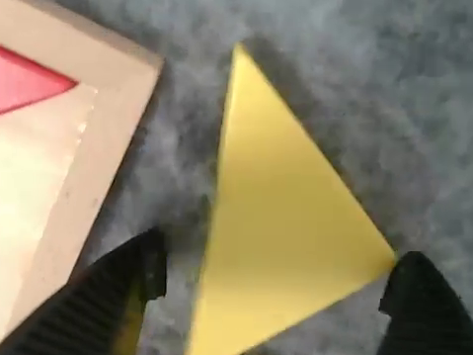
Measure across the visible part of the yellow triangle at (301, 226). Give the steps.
Real size ≈ 4.2 cm
Opposite edges: (211, 212), (387, 241)
Apparent size = sqrt((387 - 211)^2 + (241 - 212)^2) = 178 px
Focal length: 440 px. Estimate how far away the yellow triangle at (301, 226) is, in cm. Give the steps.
Depth = focal length * real size / apparent size = 440 * 4.2 / 178 = 10.4 cm
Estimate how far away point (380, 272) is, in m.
0.108
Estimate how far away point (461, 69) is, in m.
0.094
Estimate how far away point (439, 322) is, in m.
0.089
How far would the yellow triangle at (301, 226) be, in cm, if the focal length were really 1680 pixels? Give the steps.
Depth = focal length * real size / apparent size = 1680 * 4.2 / 178 = 39.6 cm
